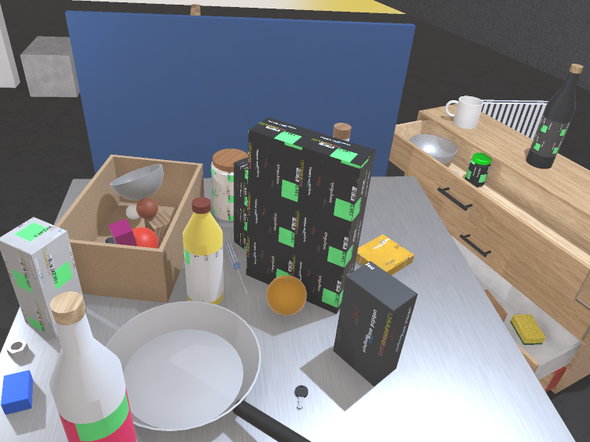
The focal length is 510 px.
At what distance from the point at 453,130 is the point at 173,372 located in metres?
1.267

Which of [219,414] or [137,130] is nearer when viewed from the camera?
[219,414]

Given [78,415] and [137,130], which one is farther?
[137,130]

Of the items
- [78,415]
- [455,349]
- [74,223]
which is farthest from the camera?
[74,223]

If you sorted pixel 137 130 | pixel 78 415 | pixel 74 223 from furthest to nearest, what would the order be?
pixel 137 130 > pixel 74 223 > pixel 78 415

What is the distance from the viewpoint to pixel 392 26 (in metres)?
1.347

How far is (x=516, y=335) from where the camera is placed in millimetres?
1582

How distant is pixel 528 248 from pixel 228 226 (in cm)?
77.0

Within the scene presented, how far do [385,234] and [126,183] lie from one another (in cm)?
55.9

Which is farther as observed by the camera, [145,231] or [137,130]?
[137,130]

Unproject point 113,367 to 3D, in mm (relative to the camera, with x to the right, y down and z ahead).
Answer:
(-202, 164, 569)

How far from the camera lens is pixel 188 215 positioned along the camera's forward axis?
1.014 metres

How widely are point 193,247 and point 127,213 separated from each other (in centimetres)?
32.7

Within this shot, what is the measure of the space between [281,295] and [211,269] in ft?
0.419

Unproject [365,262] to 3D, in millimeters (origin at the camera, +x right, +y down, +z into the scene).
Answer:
(144, 84, 1031)

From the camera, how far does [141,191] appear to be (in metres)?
1.006

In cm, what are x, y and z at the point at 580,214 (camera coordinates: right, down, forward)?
(78.4, -1.7, 139.2)

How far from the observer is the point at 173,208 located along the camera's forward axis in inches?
45.48

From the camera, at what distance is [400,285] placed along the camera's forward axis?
29.50 inches

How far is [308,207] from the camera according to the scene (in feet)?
2.733

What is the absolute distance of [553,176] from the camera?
1.480 meters

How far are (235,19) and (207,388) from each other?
91.9 centimetres

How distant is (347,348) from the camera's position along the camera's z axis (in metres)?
0.826
